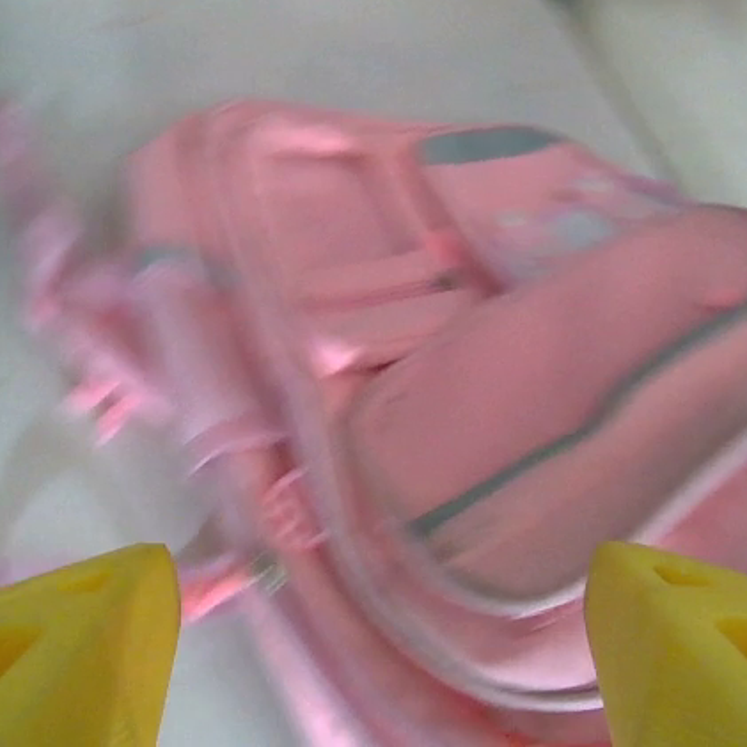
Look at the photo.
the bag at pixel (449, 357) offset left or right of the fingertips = Right: 1.4 inches.
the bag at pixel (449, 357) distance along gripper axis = 8.8 inches.
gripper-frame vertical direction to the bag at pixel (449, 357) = Down.
